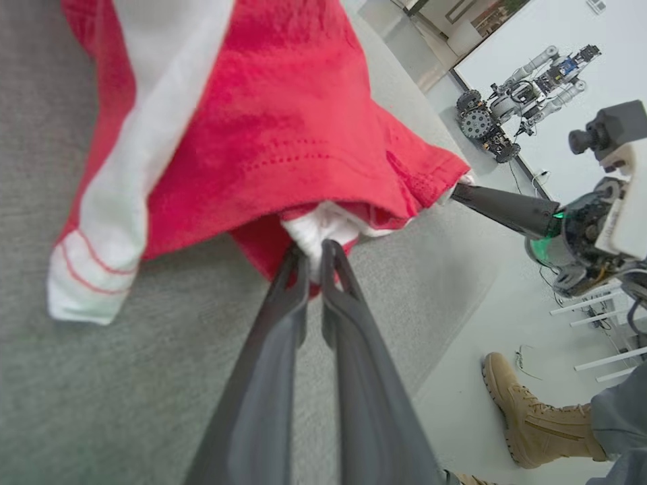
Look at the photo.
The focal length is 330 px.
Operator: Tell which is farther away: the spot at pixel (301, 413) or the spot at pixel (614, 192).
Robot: The spot at pixel (614, 192), it's more distant.
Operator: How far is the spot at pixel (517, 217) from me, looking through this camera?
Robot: Somewhere near 0.231 m.
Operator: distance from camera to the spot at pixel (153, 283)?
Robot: 0.102 m, roughly.
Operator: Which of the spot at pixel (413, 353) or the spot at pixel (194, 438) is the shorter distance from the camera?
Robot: Looks like the spot at pixel (194, 438).
